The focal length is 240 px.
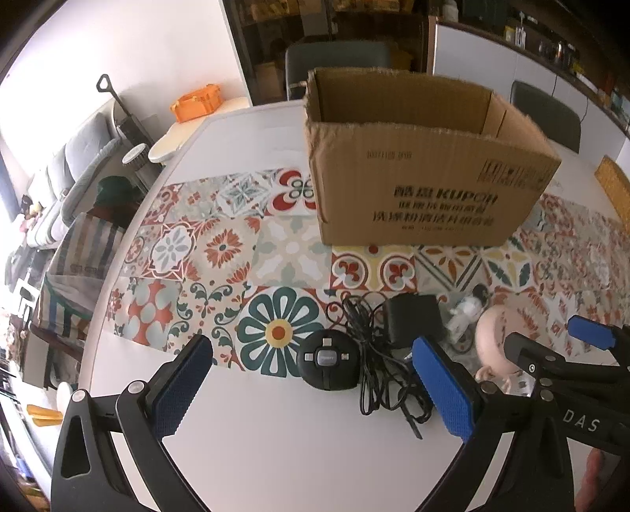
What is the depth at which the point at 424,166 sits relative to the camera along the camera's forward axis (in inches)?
6.07

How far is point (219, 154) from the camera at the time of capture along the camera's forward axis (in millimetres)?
412

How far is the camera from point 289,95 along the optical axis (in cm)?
70.4

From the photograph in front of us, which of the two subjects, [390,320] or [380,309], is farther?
[380,309]

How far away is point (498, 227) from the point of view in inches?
8.10

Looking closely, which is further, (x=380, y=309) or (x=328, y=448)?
(x=380, y=309)

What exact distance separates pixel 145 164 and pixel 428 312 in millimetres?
1586

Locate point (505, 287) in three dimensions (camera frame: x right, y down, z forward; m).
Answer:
(0.226, 0.023, 0.217)

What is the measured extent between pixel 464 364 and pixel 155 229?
460mm

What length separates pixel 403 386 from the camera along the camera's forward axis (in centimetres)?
18.1

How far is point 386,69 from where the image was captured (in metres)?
0.195

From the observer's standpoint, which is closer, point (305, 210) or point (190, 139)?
point (305, 210)

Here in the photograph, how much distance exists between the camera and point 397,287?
0.781ft

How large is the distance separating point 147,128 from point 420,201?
2.124m

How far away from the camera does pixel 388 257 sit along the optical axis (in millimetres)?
256

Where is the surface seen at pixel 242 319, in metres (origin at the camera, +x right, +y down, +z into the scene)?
(-0.074, 0.054, 0.243)

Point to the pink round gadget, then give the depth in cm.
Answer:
(490, 334), 16.4 cm

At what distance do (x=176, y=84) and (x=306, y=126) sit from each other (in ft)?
5.721
